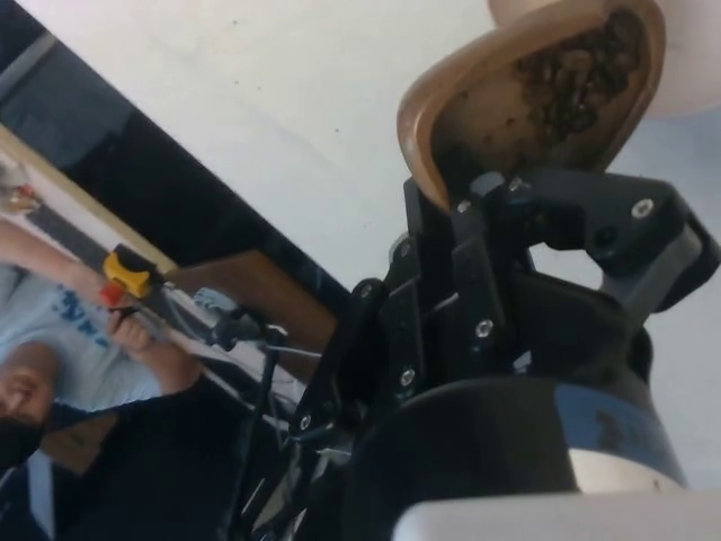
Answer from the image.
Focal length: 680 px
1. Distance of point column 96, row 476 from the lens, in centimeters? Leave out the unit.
320.4
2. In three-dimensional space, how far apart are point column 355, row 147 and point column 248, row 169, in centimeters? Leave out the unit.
15.8
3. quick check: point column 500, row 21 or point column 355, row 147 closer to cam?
point column 500, row 21
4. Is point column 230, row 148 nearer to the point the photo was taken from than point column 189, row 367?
Yes
